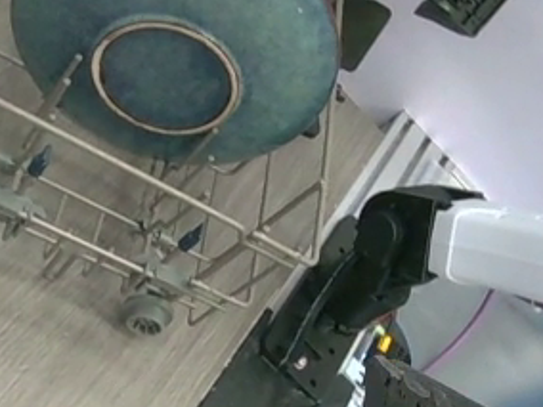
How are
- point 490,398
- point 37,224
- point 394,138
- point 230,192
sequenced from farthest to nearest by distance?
point 394,138 → point 490,398 → point 230,192 → point 37,224

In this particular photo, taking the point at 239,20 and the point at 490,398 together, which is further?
the point at 490,398

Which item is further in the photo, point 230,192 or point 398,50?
point 398,50

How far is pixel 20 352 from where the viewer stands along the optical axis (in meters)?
0.473

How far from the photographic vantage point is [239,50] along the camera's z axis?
0.451m

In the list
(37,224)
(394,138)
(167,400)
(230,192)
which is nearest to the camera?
(37,224)

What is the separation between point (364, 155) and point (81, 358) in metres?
0.423

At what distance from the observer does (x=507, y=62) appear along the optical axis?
2.735 ft

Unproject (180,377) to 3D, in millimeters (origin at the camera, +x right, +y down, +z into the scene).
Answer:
(-67, 128, 543)

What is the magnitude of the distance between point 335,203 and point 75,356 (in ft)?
1.107

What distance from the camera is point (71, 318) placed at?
509 mm

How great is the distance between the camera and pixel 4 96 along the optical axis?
0.558 m

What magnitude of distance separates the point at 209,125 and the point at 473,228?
19.8cm

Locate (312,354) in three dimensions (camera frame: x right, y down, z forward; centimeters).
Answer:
(3.3, 12.5, 62.1)

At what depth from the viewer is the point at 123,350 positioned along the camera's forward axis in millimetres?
523

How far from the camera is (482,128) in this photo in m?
0.885

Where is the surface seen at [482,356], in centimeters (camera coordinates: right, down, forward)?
(21.0, 15.5, 77.9)

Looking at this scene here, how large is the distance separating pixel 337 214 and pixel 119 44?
0.349 metres

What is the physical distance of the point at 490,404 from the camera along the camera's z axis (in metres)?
0.750

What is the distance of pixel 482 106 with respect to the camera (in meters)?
0.870

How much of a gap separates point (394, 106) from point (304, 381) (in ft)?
1.361

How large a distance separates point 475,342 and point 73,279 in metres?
0.440

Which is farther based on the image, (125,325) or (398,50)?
(398,50)
